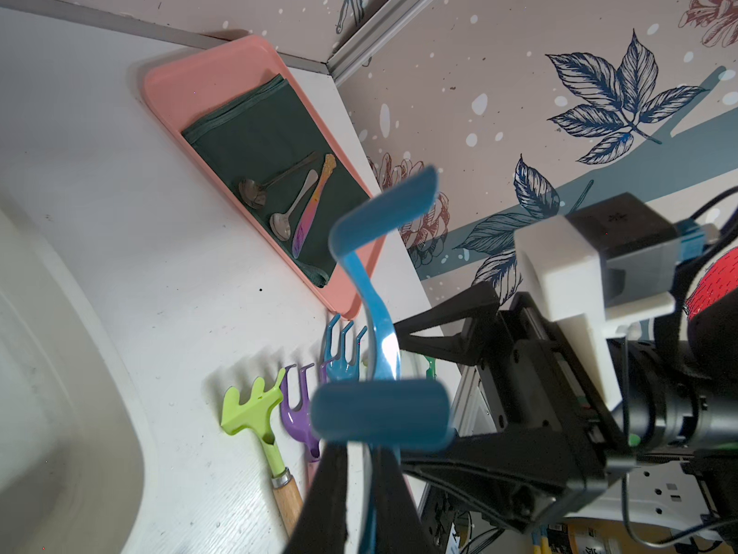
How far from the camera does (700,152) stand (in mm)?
503

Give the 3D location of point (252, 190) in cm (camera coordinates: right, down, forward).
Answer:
(-14.5, -10.1, 38.1)

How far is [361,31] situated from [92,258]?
63.4 cm

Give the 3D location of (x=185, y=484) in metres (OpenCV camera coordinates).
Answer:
(-0.158, 0.167, 0.265)

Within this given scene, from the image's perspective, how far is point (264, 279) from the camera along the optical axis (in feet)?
1.26

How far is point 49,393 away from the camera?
21.2 cm

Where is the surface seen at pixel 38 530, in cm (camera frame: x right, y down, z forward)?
(-21.1, 15.1, 19.3)

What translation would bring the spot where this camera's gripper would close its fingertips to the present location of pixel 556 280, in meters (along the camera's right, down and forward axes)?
(0.073, -0.047, 0.022)

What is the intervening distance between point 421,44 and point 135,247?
0.62 meters

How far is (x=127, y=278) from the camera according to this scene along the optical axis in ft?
0.88

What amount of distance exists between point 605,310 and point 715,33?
2.011ft

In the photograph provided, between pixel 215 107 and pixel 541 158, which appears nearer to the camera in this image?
pixel 215 107

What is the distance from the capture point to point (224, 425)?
29.9cm

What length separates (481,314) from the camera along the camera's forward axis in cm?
20.7

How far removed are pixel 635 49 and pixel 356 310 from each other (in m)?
0.58

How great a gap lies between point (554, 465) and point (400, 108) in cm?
69.2

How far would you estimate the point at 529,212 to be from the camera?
0.64 metres

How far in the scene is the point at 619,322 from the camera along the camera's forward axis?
127 millimetres

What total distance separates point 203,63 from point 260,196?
0.17 metres

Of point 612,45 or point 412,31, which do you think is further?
point 412,31

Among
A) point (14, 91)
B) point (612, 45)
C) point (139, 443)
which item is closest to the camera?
point (139, 443)

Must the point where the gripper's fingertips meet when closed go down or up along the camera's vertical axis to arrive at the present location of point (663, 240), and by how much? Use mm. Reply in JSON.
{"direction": "up", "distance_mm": 60}

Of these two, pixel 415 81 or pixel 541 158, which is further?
pixel 415 81

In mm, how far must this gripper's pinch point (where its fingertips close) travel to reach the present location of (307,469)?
319

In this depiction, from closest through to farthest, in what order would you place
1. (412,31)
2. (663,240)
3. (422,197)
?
(422,197), (663,240), (412,31)

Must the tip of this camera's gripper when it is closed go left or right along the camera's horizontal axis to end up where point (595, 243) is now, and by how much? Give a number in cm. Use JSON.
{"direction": "right", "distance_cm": 8.6}

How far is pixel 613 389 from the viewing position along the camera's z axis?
157mm
